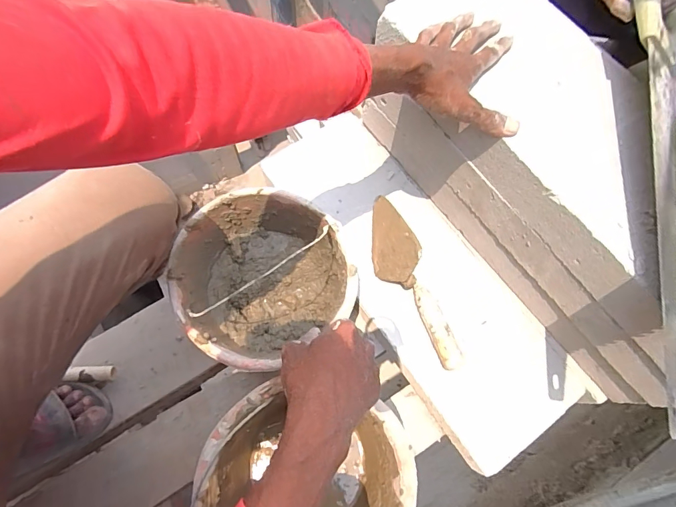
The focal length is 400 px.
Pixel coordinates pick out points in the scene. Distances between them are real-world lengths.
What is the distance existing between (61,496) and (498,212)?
744mm

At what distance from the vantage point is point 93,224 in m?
0.397

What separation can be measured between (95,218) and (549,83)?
1.759 feet

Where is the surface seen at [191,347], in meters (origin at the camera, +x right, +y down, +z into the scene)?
(-0.246, 0.158, 0.669)

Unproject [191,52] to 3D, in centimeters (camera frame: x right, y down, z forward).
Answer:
(-8.8, -12.0, 23.9)

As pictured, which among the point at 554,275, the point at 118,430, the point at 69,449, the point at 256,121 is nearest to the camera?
the point at 256,121

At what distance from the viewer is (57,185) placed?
39.6 cm

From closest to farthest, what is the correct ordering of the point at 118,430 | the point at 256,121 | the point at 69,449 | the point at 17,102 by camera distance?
the point at 17,102
the point at 256,121
the point at 69,449
the point at 118,430

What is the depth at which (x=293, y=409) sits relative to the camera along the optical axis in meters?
0.322

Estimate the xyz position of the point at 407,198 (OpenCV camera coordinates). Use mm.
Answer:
(120, -95, 686)

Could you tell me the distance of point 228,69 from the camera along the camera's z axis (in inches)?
10.15

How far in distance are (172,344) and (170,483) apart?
20.6 cm

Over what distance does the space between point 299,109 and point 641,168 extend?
15.59 inches

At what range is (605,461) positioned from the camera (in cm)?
75.6

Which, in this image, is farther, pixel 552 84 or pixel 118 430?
pixel 118 430

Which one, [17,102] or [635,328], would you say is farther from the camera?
[635,328]

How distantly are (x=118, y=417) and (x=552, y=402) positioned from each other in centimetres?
65.7

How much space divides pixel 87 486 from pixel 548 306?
2.376ft

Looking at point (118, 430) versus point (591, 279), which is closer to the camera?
point (591, 279)

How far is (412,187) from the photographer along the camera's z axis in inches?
27.20

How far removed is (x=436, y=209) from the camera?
2.220 ft

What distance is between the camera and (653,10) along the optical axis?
0.424m

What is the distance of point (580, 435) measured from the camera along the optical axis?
91.3cm
